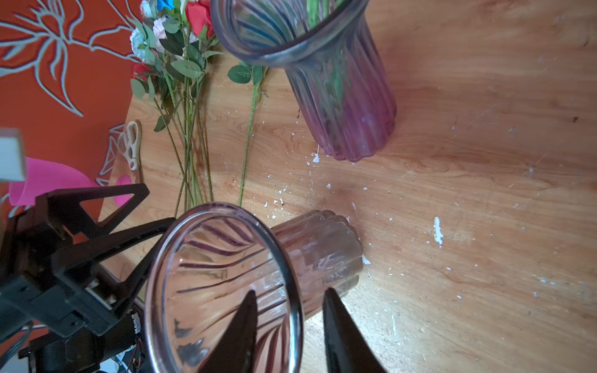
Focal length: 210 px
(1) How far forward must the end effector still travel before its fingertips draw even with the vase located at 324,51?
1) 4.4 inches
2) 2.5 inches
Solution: 2)
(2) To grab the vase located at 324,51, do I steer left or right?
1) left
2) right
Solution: 2)
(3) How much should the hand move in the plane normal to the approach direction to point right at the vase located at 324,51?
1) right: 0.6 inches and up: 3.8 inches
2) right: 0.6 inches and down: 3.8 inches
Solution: 1)
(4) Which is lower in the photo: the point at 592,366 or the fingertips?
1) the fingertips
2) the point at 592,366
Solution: 2)
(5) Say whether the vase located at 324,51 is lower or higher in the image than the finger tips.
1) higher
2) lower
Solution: 1)
